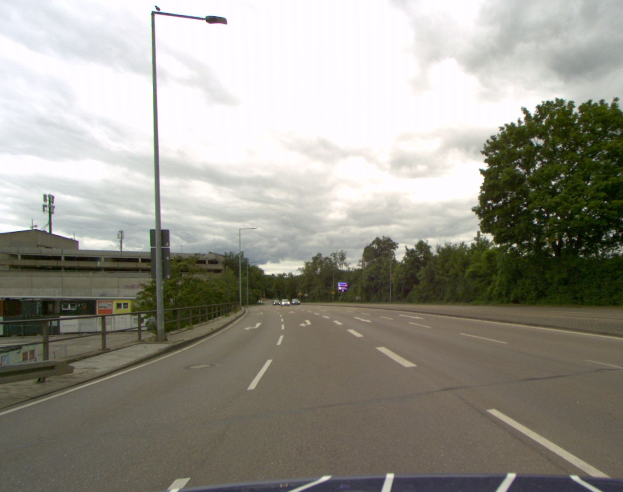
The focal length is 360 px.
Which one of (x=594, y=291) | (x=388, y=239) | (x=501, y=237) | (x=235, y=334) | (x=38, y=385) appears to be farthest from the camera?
(x=388, y=239)

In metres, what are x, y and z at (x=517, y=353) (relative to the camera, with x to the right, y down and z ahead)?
(5.13, 2.64, 7.85)

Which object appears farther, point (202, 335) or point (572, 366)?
point (202, 335)

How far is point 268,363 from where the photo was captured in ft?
30.8

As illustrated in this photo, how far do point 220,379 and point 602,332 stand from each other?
37.7 ft

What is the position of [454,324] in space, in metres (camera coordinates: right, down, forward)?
(6.97, 3.76, 16.13)

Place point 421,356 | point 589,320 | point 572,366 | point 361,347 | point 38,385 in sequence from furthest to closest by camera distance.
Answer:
1. point 589,320
2. point 361,347
3. point 421,356
4. point 38,385
5. point 572,366

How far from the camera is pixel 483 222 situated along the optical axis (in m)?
28.1

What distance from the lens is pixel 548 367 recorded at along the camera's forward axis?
249 inches

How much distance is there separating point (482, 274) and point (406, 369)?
31757 millimetres

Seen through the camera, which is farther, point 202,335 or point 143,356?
point 202,335

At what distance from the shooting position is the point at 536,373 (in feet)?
19.3

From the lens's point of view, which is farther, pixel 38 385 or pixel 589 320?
pixel 589 320

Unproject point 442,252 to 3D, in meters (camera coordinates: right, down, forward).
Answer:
(16.81, 0.66, 43.64)

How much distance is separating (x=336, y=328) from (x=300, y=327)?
9.19 ft

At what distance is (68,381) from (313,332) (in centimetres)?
978

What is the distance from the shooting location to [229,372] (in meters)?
8.66

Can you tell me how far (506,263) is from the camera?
29696 millimetres

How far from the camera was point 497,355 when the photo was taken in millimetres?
7958

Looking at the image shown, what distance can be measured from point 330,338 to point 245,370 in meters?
6.00

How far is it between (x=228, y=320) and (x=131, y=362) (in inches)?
624

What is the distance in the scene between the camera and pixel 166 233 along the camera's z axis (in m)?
13.7

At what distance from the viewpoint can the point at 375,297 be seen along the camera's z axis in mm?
68148
